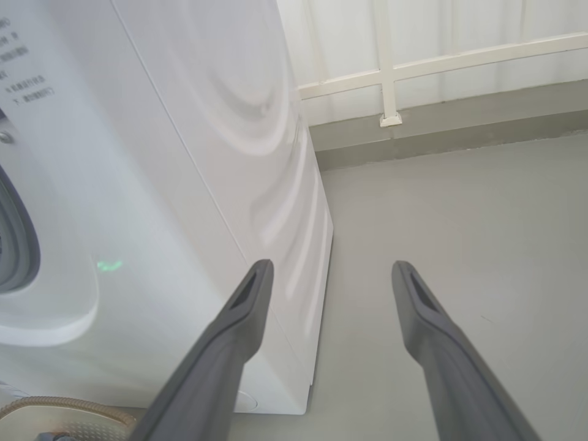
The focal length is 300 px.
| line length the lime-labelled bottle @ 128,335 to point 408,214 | not in frame |
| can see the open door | nope |
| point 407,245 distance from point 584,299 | 32.0 centimeters |
